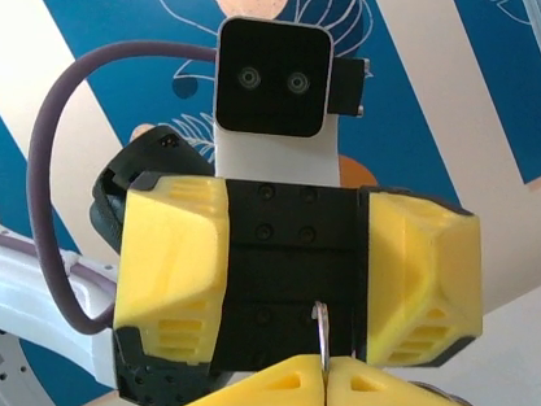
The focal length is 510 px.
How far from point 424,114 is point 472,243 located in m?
0.66

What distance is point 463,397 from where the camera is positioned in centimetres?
59.3

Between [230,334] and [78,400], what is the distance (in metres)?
0.72

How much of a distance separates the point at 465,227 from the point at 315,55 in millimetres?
93

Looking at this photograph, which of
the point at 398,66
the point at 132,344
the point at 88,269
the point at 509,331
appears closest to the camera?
the point at 132,344

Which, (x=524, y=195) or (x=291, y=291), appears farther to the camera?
(x=524, y=195)

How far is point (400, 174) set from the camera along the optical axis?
0.76 m

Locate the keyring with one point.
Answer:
(322, 336)

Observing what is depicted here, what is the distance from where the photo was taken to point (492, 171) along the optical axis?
763 mm

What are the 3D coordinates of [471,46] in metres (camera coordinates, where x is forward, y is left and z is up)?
(0.729, -0.299, 0.234)

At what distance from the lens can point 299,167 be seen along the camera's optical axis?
19.7 cm

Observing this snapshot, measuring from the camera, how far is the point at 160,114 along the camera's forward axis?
72.7cm

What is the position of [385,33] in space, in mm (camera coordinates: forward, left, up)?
(721, -167, 246)

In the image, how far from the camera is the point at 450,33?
0.72m

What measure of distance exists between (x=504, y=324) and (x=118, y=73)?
0.64 metres

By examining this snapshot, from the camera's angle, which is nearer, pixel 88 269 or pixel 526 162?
pixel 88 269

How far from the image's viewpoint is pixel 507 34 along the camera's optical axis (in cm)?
72.9

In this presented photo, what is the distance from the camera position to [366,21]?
0.72 m
